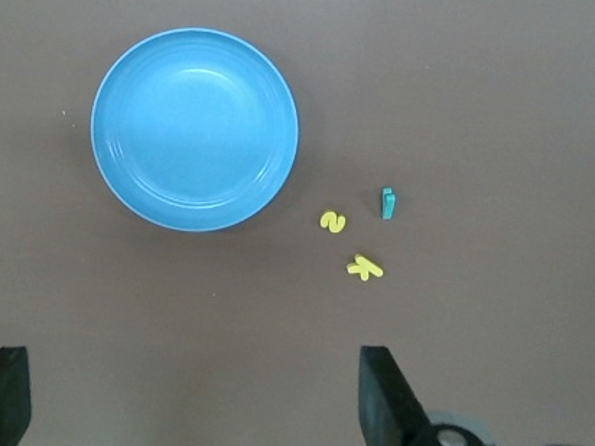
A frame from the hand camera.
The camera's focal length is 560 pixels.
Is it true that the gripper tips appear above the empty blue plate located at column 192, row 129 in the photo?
No.

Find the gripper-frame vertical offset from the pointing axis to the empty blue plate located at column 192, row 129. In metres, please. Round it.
Around 0.05 m up, I think.

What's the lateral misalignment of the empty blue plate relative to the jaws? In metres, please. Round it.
0.03 m to the left, approximately.

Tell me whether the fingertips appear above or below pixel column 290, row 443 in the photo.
The fingertips appear above pixel column 290, row 443 in the photo.

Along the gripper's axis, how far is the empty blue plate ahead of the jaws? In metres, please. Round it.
0.40 m.

